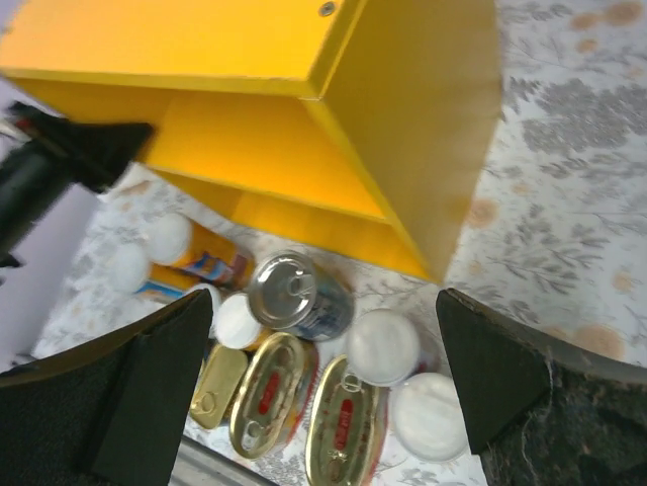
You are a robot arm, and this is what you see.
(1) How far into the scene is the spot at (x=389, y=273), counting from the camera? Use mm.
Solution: 490 millimeters
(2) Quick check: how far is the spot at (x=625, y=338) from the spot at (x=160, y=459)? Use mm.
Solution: 423 millimeters
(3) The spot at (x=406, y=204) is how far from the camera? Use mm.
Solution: 296 millimeters
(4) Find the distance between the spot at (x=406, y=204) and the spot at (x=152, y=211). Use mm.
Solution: 568 millimeters
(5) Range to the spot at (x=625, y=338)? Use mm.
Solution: 370 millimeters
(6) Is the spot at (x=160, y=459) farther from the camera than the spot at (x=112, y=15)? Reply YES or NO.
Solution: NO
